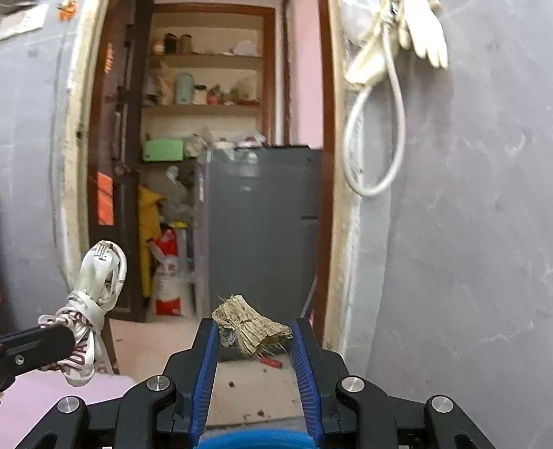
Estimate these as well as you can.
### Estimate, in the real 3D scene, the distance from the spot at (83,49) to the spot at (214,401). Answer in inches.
about 45.6 inches

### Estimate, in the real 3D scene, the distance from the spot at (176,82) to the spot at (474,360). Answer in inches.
about 82.9 inches

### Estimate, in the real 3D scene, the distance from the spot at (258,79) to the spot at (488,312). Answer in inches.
about 78.0 inches

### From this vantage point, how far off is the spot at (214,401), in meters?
about 0.894 meters

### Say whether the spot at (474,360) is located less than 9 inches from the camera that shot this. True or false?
false

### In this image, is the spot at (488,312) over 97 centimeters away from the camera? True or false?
false

